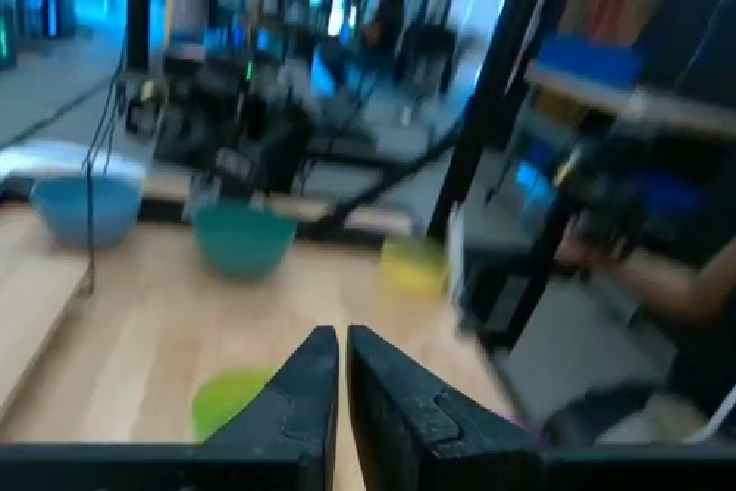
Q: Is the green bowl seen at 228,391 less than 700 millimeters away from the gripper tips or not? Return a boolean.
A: True
